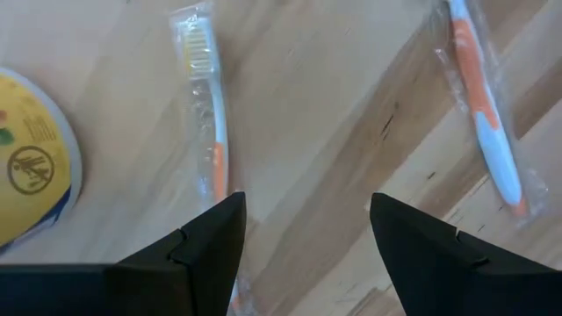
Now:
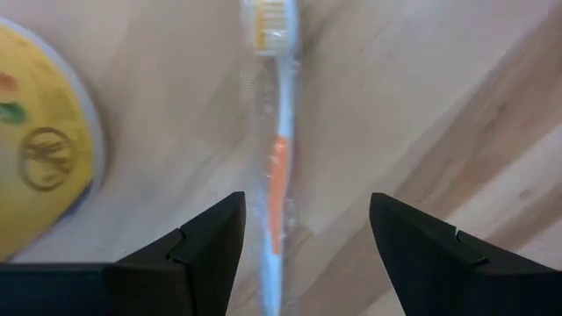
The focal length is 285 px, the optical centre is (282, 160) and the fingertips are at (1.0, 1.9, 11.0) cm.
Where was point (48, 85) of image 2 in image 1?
[32, 114]
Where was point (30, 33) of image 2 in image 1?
[19, 76]
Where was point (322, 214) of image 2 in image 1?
[263, 205]
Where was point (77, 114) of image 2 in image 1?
[56, 135]
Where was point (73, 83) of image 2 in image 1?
[53, 111]
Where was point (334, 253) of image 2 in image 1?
[278, 239]
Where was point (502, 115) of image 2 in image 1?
[398, 110]
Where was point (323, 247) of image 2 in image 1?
[268, 234]
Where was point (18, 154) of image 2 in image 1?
[7, 166]
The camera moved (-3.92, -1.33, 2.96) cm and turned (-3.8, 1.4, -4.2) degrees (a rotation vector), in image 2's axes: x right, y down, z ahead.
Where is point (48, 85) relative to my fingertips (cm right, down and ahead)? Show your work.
In image 1: (32, 114)
Lens distortion: small
Without the rotation = (32, 114) rotated by (3.8, -1.4, 4.2) degrees = (20, 74)
Shift in x = 20 - 48 = -28 px
Pixels from centre = 20 - 282 = -262 px
Depth = (focal length * move right - pixels from centre * move ahead) / shift = (285 * (-3.92) - (-262) * 2.96) / (-28) = (-1117.2 - (-775.52)) / (-28) = -341.68 / (-28) = 12.2 cm
Right of the camera: about -10.2 cm
Down from the camera: about -3.3 cm
From the fingertips = (right, down, depth) - fingertips = (-10.2, -3.3, 12.2) - (1.0, 1.9, 11.0) = (-11.2, -5.2, 1.2) cm
Between the fingers? no
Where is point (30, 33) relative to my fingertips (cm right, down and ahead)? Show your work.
In image 1: (19, 76)
Lens distortion: small, but the parallax is too slight for a reliable depth
Depth by eye: about 12.3 cm
Right of the camera = (x - centre x) * depth / focal length = (30 - 282) * 12.3 / 285 = -10.9 cm
Down from the camera = (y - centre y) * depth / focal length = (33 - 160) * 12.3 / 285 = -5.5 cm
From the fingertips = (right, down, depth) - fingertips = (-10.9, -5.5, 12.3) - (1.0, 1.9, 11.0) = (-11.9, -7.4, 1.3) cm
Between the fingers? no
